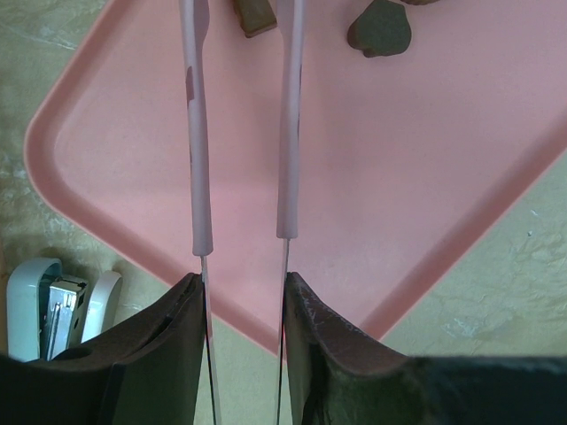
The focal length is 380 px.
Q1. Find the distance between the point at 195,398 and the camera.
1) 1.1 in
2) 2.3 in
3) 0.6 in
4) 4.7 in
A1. 4

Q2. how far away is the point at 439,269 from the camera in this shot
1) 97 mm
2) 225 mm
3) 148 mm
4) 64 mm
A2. 2

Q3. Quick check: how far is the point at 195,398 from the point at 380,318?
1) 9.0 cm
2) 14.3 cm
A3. 2

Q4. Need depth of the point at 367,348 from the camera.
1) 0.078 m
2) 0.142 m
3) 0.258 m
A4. 1

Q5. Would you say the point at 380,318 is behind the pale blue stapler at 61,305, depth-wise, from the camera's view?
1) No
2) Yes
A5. 2

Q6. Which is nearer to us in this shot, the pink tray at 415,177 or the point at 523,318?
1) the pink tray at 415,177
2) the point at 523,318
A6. 1

